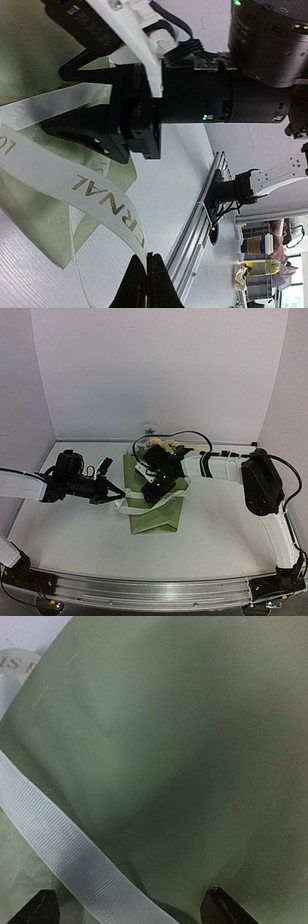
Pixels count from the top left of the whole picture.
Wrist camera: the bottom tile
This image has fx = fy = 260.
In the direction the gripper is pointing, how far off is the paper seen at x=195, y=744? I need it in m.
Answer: 0.03 m
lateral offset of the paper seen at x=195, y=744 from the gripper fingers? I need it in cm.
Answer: 2 cm to the right
